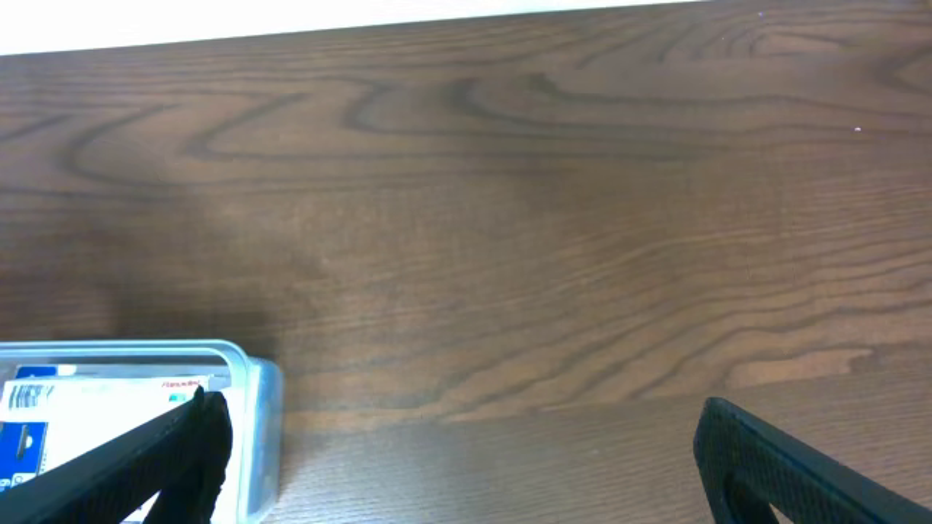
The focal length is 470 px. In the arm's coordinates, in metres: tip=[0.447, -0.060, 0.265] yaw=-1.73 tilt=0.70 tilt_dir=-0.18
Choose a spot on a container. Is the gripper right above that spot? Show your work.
Container: pixel (254, 383)
Going straight down, the gripper lands at: (457, 401)
Offset right in the image ≈ -0.135 m
Offset up in the image ≈ 0.012 m
Image right, in the arm's axes = (cos(yaw), sin(yaw)) = (cos(-1.73), sin(-1.73)) = (-0.159, -0.987)
Image up, in the arm's axes = (-sin(yaw), cos(yaw)) = (0.987, -0.159)
Move = offset right × image right + offset up × image up = -0.135 × (-0.159, -0.987) + 0.012 × (0.987, -0.159) = (0.033, 0.131) m
Target = tip + move = (0.447, -0.060) + (0.033, 0.131) = (0.480, 0.071) m
Length of the move = √(0.033² + 0.131²) = 0.135 m
Lined up (within 0.02 m)? 0.135 ≥ 0.02, so no
